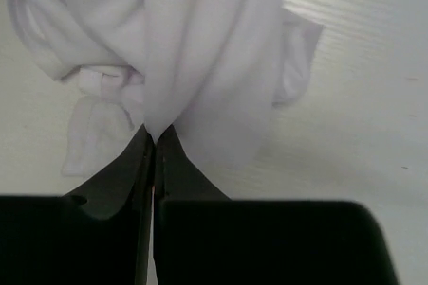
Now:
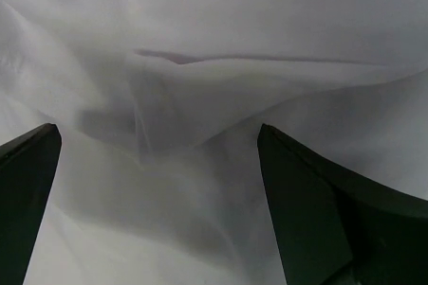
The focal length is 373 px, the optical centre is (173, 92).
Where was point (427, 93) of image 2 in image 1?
out of view
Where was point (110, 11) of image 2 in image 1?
out of view
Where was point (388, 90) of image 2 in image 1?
out of view
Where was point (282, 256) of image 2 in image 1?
on the gripper
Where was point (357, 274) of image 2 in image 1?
on the gripper
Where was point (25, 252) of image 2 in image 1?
on the gripper
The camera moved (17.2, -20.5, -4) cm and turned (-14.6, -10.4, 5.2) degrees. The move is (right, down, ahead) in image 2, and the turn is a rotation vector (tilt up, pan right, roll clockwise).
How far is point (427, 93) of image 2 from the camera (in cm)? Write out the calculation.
Same point in image 1: out of view, so can't triangulate
Depth ≈ 13.3 cm
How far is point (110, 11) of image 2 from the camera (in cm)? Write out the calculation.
Same point in image 1: out of view, so can't triangulate
Depth ≈ 15.7 cm
